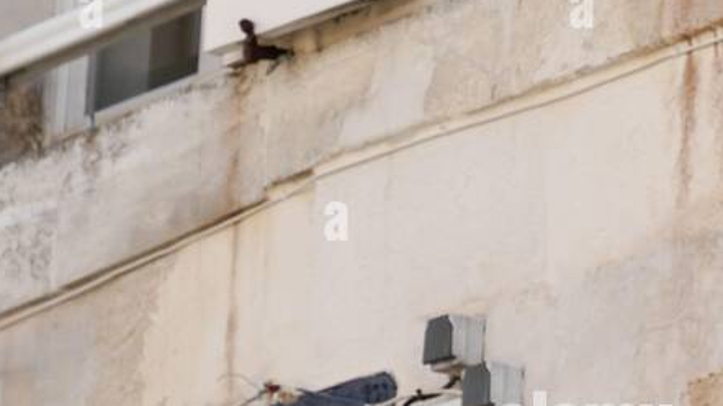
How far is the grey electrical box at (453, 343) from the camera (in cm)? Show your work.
Edges: (421, 343), (485, 343)
Physical size ≈ 11.4 cm
Size in the image = 485 - 421 = 64 px
Focal length ≈ 6760 px
Depth = focal length × physical size / size in the image = 6760 × 11.4 / 64 = 1204.1 cm
